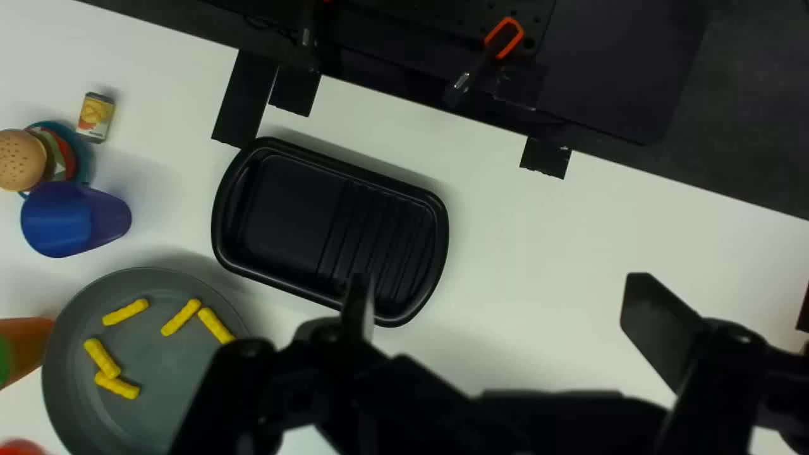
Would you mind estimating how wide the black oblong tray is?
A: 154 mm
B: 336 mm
A: 154 mm
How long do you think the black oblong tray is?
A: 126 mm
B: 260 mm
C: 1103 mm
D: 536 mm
B: 260 mm
